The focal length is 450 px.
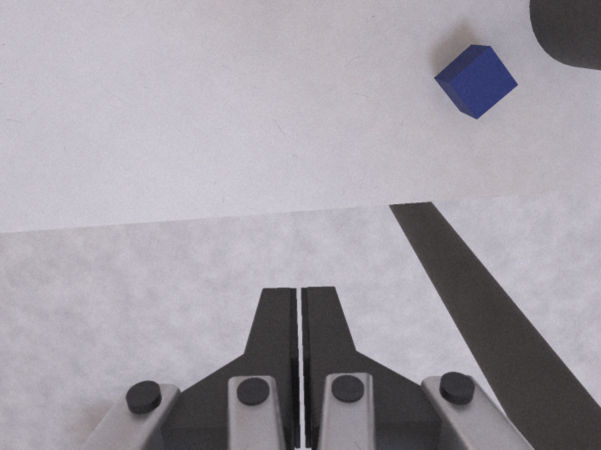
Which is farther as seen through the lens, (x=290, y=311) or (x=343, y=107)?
(x=343, y=107)

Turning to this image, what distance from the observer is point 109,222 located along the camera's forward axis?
1.024 ft

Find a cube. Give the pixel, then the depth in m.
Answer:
(476, 80), 0.252 m

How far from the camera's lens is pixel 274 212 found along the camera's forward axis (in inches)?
12.31

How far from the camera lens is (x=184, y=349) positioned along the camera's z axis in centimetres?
130.8

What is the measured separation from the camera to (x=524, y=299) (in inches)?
49.80

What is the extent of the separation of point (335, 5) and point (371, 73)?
4.5cm

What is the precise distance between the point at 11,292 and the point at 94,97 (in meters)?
1.18

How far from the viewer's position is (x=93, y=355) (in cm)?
130.8

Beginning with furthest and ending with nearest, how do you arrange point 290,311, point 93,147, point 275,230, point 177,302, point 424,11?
point 177,302 → point 275,230 → point 93,147 → point 424,11 → point 290,311

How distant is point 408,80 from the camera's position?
0.28m

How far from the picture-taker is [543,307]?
127.8cm

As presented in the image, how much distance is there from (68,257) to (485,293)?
3.357 feet

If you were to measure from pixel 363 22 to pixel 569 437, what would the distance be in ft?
1.40

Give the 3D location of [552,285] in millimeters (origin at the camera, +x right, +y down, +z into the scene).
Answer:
(700, 168, 1248)

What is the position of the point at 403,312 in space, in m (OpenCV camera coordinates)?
(0.292, 0.247, 1.273)

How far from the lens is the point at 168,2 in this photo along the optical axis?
0.26 m

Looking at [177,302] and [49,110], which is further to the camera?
[177,302]
